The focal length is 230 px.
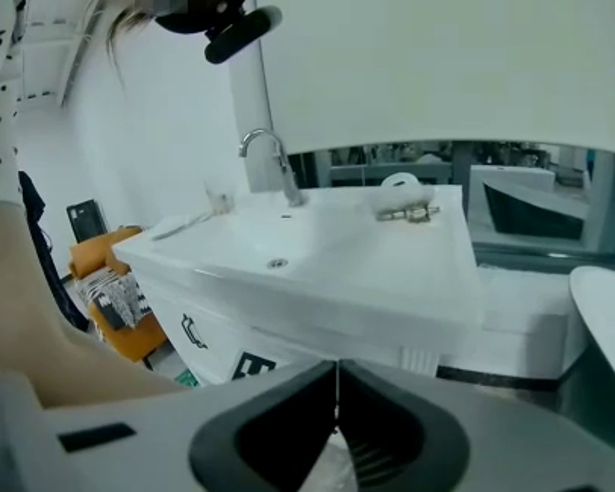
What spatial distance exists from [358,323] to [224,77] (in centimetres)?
98.3

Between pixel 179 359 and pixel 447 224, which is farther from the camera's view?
pixel 179 359

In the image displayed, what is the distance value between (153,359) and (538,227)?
2.341m

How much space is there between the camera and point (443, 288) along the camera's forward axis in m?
0.234

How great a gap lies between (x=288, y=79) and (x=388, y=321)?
982 mm

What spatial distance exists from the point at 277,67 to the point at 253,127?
11.04 inches

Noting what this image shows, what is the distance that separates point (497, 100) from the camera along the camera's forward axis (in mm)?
483

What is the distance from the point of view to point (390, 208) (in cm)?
50.9

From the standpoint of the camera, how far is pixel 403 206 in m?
0.487

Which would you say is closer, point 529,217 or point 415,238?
point 415,238

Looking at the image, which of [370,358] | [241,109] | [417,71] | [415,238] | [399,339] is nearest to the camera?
[399,339]

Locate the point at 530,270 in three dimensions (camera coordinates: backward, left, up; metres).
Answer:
(-0.684, -0.924, -0.106)

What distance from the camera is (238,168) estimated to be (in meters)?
0.908

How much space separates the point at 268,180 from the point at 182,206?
1.998ft

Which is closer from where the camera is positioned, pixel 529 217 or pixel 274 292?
pixel 274 292

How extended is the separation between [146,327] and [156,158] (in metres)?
0.963

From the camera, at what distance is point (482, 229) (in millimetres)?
1045

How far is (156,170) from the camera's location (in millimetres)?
1279

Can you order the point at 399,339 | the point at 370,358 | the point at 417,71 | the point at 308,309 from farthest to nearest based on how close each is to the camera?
the point at 417,71 > the point at 370,358 > the point at 308,309 > the point at 399,339

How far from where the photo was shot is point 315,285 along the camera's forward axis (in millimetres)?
283

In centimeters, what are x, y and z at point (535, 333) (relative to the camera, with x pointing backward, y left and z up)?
(-53.3, -78.0, -31.5)

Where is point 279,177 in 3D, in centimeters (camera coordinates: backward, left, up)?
(-106.5, 13.7, 32.5)

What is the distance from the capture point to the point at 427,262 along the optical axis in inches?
12.04
